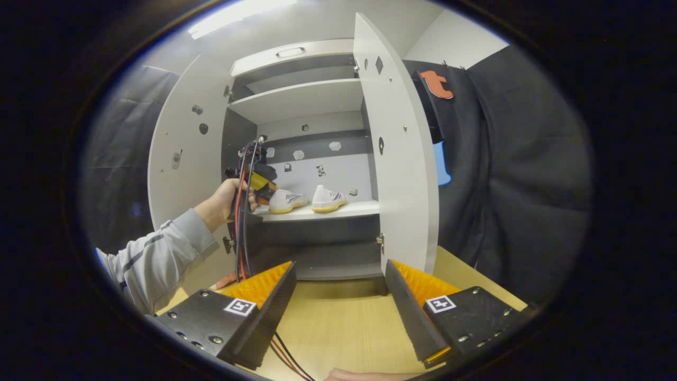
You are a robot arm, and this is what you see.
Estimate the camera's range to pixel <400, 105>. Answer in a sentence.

The depth of pixel <400, 105> is 19.7 centimeters.

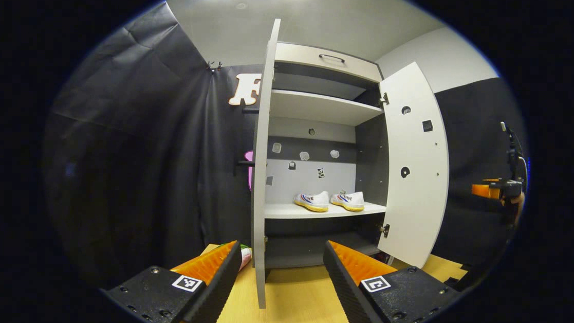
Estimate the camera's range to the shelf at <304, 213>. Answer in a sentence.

The depth of the shelf at <304, 213> is 46.6 centimeters.

